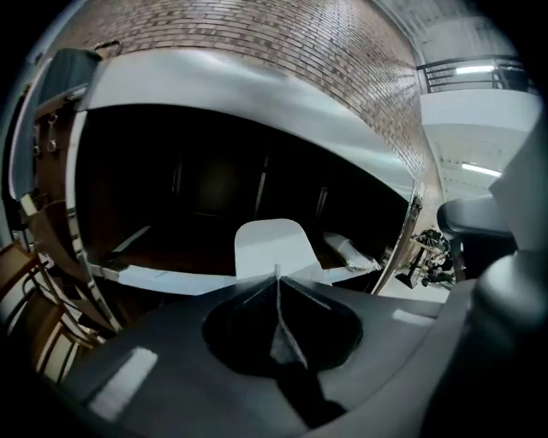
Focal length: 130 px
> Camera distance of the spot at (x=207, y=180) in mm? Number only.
494
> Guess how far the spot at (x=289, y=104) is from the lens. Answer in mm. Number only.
122
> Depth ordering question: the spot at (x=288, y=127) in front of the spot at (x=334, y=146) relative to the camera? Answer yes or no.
yes
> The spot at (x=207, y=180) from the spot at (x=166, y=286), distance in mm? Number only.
440
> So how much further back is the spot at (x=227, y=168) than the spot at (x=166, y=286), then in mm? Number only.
352
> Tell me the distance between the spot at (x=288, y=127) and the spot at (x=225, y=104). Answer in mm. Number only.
72
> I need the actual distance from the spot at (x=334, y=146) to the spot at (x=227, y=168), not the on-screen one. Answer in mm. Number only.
461
